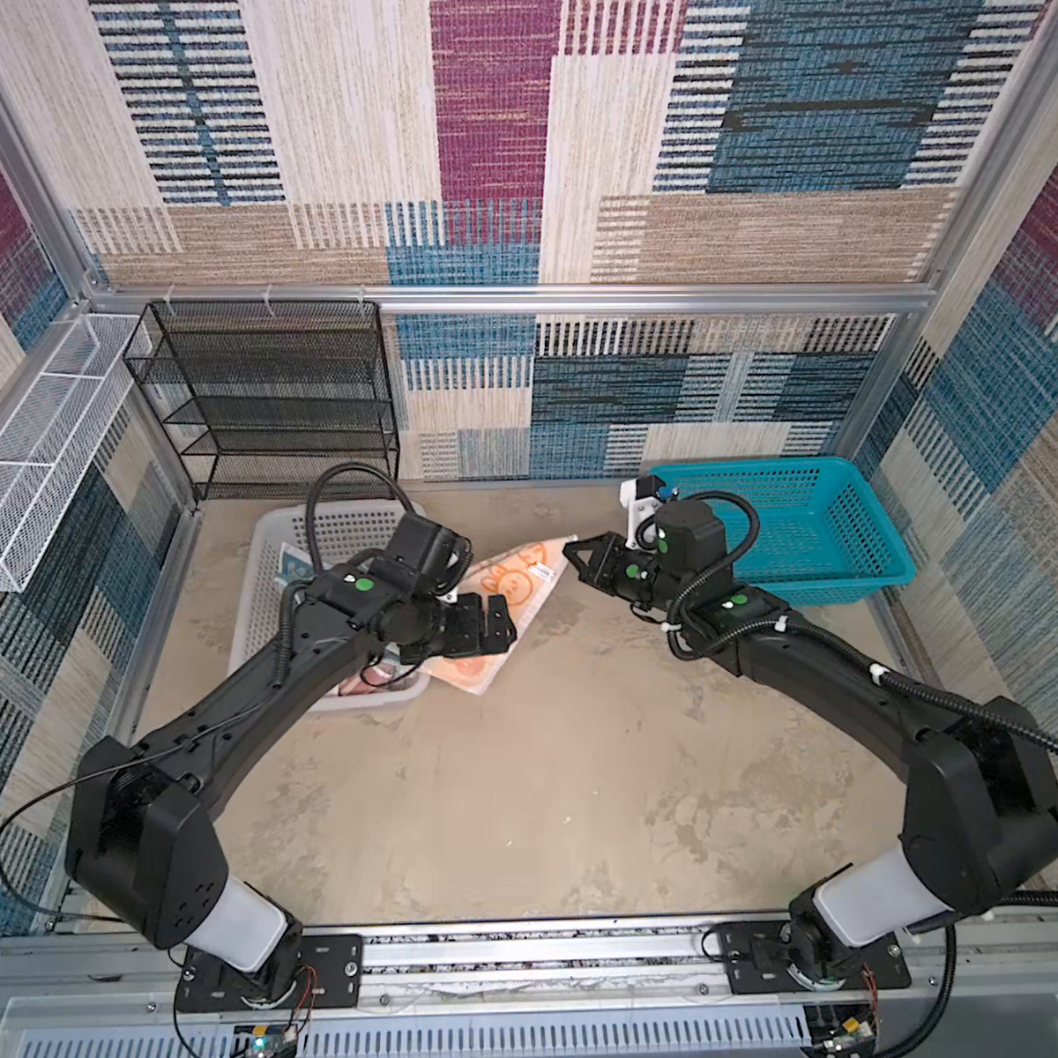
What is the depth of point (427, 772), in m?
0.893
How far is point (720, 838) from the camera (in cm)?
84.1
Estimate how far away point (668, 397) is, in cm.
114.1
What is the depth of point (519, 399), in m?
1.137
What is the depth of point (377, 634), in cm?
57.8
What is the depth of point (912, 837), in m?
0.484
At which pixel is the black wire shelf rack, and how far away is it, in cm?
(295, 405), 113.0 cm
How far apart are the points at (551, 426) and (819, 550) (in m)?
0.498
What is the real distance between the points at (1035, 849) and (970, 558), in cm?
58.1
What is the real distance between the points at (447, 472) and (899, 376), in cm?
76.0
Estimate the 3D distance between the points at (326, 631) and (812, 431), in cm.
100.4
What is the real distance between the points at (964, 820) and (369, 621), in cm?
44.3
